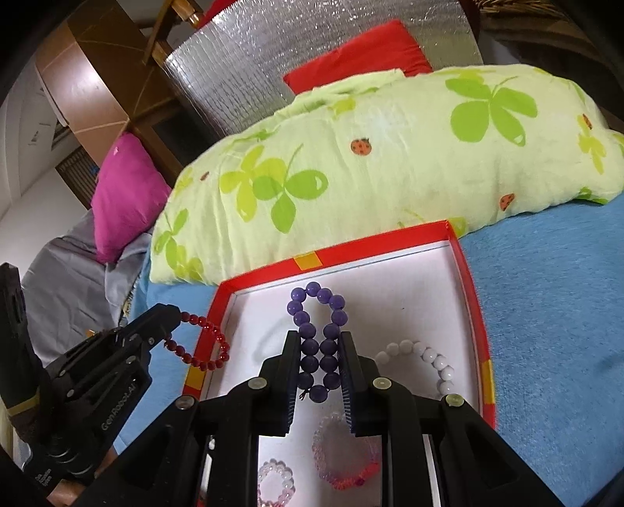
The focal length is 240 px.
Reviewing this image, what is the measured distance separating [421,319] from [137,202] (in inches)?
29.90

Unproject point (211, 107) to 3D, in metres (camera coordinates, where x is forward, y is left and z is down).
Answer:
(0.663, 0.386, -0.616)

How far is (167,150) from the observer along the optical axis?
2.107ft

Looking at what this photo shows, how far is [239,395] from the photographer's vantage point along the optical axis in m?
0.07

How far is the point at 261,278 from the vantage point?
0.878ft

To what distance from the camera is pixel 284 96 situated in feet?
2.09

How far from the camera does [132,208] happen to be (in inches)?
21.51

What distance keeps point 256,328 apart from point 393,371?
0.15 metres

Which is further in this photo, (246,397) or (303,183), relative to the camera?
(303,183)

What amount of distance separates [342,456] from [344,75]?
75.9 cm

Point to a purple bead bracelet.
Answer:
[318,331]

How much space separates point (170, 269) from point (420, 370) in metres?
0.35

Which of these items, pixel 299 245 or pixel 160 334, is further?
pixel 299 245

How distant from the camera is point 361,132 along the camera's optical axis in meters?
0.19

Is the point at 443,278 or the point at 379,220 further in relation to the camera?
the point at 379,220

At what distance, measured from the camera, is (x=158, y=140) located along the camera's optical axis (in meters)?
0.61

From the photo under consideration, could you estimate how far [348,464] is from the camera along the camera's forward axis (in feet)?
0.40

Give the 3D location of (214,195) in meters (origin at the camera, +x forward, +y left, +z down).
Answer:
(0.287, 0.136, -0.107)
